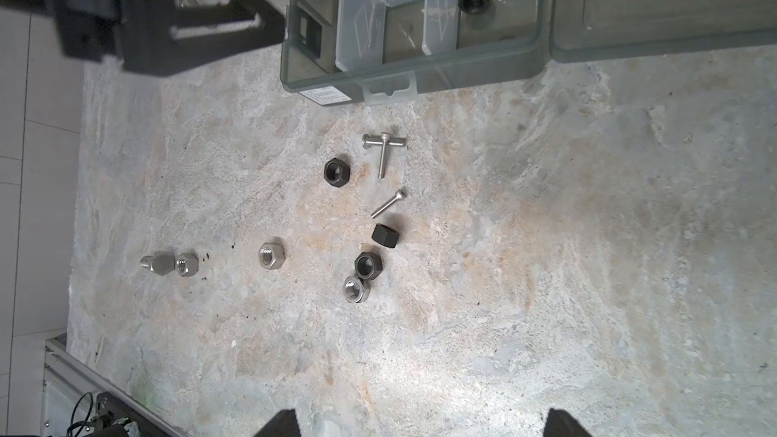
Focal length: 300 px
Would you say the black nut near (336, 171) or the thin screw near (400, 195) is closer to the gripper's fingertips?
the thin screw
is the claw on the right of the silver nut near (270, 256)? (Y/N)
Y
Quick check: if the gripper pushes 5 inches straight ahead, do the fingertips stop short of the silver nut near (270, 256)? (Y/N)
Y
